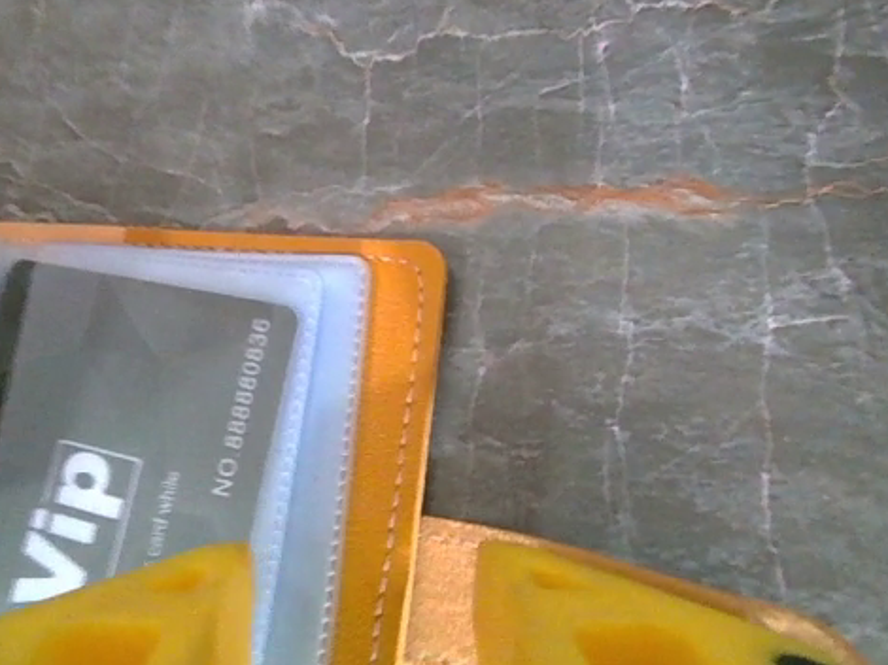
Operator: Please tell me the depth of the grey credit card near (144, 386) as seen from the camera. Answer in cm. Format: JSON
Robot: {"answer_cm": 11.6}
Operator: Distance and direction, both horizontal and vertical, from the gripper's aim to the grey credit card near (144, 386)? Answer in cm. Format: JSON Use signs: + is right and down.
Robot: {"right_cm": -3.5, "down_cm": -0.9}
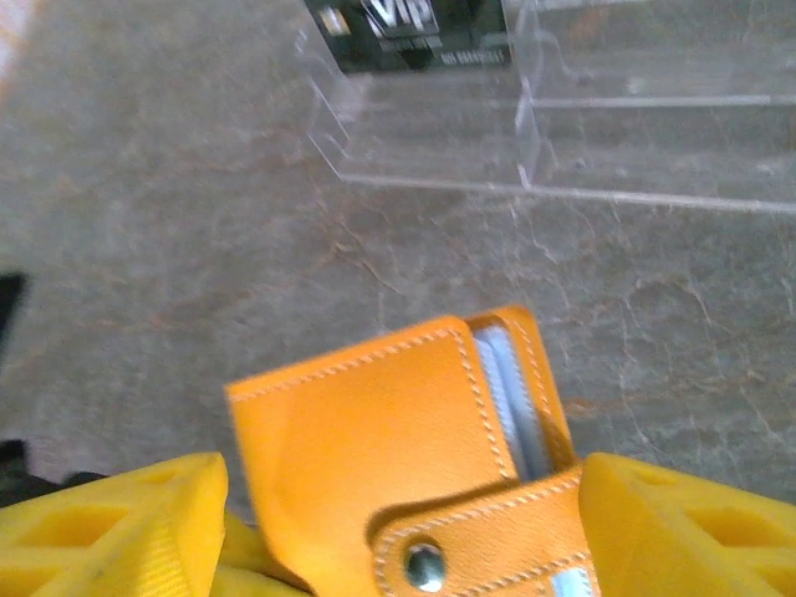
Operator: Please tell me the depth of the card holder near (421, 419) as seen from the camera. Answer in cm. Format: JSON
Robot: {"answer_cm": 10.5}
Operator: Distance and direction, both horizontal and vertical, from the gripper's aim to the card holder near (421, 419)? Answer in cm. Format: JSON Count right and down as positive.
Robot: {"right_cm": 0.3, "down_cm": -0.2}
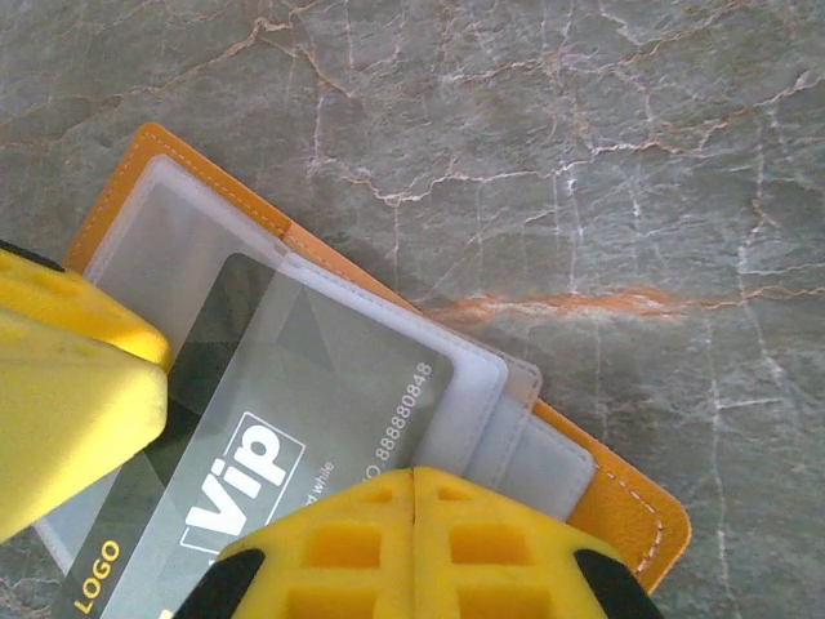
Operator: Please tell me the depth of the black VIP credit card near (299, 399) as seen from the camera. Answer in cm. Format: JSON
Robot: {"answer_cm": 10.1}
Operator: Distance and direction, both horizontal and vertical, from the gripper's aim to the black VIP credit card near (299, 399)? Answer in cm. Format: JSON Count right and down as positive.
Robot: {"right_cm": -2.4, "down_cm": -1.2}
